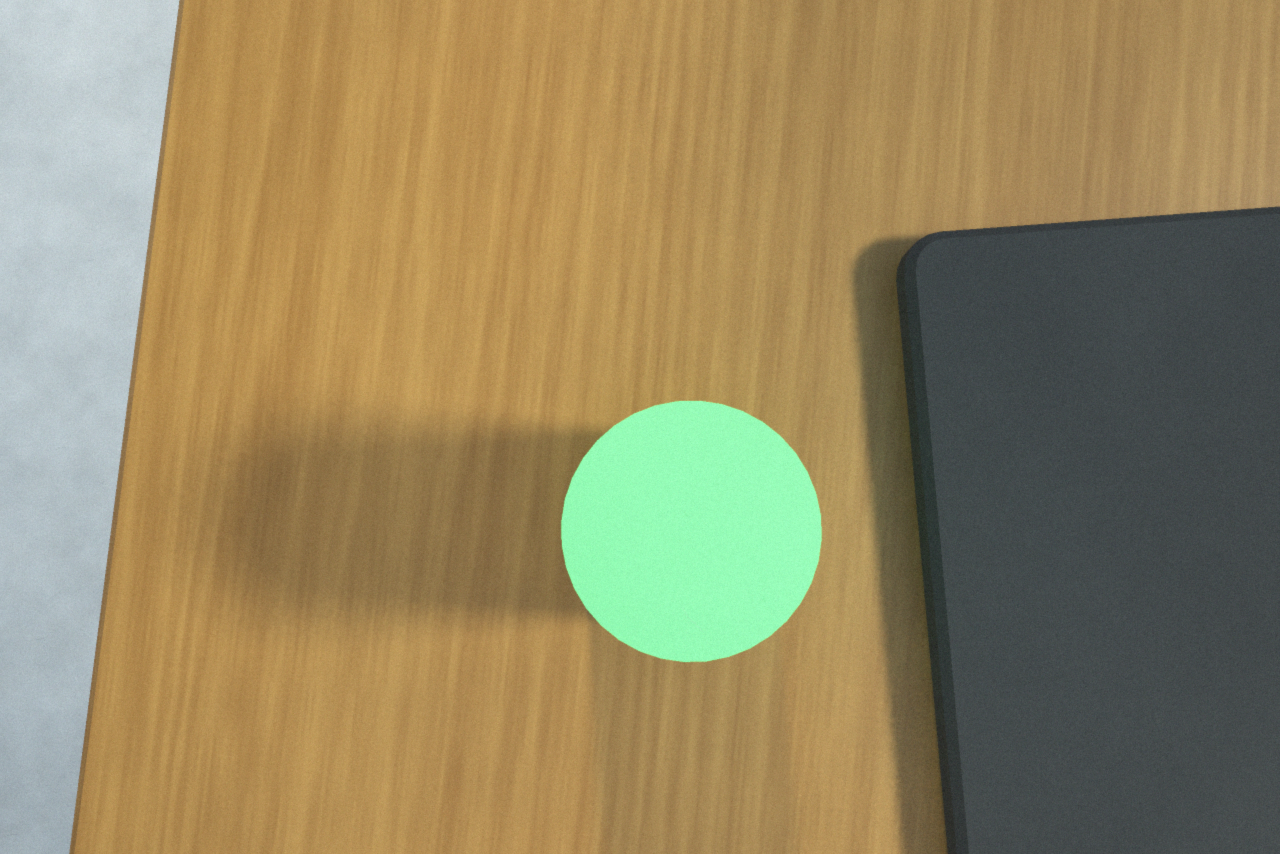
(1) Could you check if the cylinder located at x=691, y=531 is closer to the camera than 20 inches? Answer in JSON.
Solution: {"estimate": true}
(2) What's the spatial distance between the cylinder located at x=691, y=531 and pixel x=447, y=418? Report lengths in inches. Roughly is fine. Answer in JSON.
Solution: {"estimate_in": 4}
(3) How far is pixel x=768, y=217 from me, looking through this camera? Report lengths in inches. Roughly is fine. Answer in JSON.
Solution: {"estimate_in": 10}
(4) Need the camera-distance difference: pixel x=93, y=609 minus pixel x=909, y=311. Report lengths in inches. Roughly is fine. Answer in JSON.
Solution: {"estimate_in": 27}
(5) Estimate the distance from the camera to pixel x=426, y=166. Report lengths in inches. Roughly is fine. Answer in JSON.
Solution: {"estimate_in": 10}
